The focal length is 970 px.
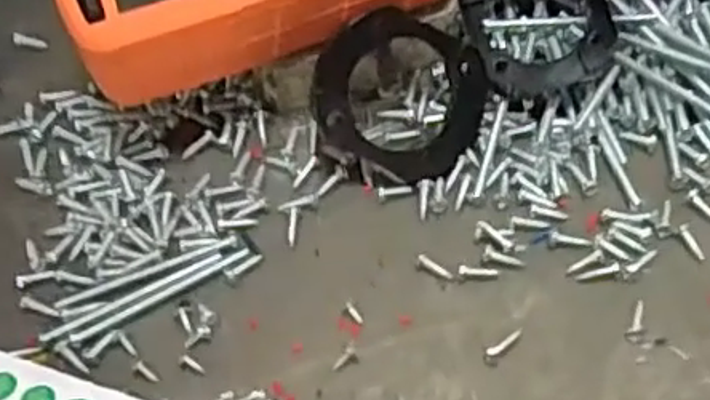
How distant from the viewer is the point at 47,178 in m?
0.350

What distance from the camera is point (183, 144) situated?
352 millimetres

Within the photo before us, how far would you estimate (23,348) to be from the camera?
315 mm

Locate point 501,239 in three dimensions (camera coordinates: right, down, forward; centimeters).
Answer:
(4.8, 1.3, 31.7)

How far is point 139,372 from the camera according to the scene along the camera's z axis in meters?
0.308

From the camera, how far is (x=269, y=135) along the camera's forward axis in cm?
35.2

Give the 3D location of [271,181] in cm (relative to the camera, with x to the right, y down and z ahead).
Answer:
(-2.9, -0.6, 34.3)

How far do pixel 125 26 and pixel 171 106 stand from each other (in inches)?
2.33

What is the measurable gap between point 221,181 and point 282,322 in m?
0.059

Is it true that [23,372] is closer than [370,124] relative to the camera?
Yes

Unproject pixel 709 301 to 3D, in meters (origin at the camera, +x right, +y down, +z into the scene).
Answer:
(0.112, 0.032, 0.302)

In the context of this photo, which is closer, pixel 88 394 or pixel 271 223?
pixel 88 394

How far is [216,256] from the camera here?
0.327 metres

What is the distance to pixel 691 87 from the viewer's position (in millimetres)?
337

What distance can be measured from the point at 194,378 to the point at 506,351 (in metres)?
0.097

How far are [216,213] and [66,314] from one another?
5.8cm

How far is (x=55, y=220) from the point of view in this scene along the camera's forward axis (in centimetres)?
34.1

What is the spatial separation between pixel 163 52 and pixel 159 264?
0.071 meters

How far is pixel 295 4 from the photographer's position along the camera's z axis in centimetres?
30.9

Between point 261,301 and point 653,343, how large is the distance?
12.5cm
